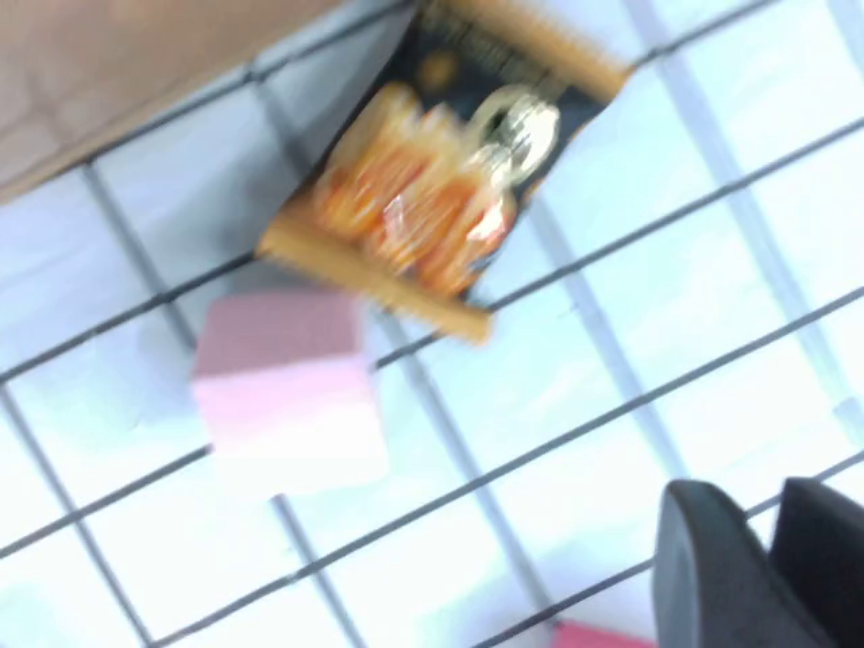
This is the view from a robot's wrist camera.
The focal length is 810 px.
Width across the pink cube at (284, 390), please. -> 37 mm.
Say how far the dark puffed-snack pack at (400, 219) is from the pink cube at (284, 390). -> 49 mm.
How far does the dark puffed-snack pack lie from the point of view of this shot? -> 191 mm.
